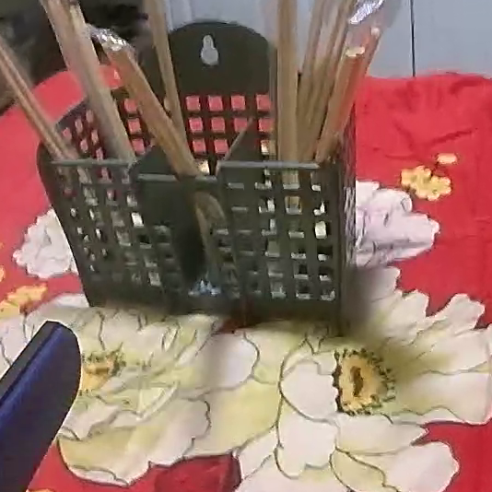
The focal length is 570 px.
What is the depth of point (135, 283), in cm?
33.7
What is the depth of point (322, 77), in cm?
31.6
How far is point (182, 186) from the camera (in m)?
0.293
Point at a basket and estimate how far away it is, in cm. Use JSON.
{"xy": [254, 241], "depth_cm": 30.3}
